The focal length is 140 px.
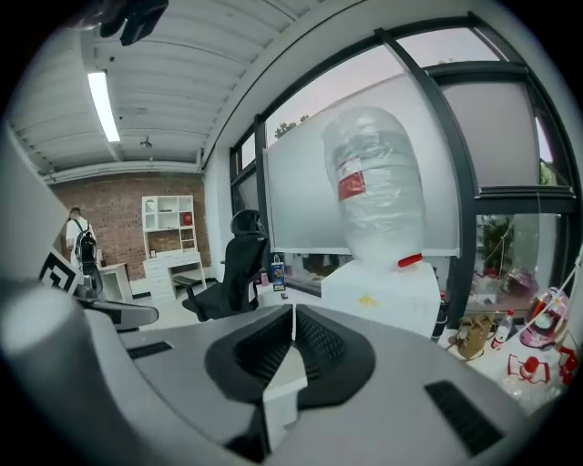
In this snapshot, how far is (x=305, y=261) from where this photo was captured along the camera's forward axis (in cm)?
141.4

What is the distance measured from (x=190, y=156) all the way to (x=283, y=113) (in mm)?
2413

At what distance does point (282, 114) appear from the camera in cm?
129.2

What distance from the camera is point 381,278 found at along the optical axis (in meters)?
0.291

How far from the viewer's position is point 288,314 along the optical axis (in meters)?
0.097

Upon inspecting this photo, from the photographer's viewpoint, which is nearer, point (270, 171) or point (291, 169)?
point (291, 169)

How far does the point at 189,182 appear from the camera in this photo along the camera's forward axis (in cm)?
242.4

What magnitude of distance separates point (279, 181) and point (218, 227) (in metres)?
1.341

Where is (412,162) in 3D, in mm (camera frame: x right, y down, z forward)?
(290, -180, 252)

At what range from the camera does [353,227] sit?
0.349m

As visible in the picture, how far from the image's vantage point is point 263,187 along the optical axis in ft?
5.121

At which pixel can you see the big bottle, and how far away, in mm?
[373, 182], 282 mm

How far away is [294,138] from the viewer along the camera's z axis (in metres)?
1.193

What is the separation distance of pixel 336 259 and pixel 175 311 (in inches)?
90.43

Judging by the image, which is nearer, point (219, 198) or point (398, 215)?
point (398, 215)

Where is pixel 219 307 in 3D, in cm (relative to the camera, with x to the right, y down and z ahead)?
(-52.1, 50.5, 83.0)

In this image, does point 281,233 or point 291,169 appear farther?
point 281,233

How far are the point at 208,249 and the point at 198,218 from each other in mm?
706
